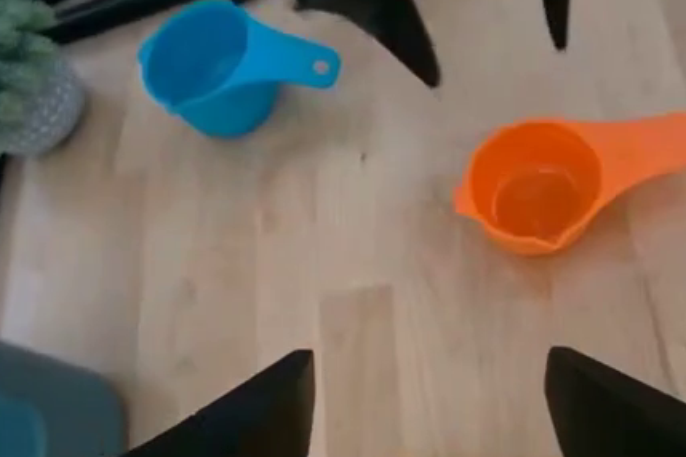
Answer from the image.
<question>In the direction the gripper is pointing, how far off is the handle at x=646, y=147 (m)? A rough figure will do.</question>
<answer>0.17 metres</answer>
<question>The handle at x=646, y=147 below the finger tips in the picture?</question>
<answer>No</answer>
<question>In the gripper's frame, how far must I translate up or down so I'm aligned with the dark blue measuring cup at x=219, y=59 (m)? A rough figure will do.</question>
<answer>Up by 0.08 metres</answer>
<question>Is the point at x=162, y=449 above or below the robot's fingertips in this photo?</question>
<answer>Below</answer>
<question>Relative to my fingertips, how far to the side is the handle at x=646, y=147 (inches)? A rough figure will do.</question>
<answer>Right by 5 inches</answer>
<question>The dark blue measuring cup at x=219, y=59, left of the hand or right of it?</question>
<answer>Left</answer>
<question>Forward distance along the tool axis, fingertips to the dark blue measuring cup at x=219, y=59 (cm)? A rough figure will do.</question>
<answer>32 centimetres</answer>
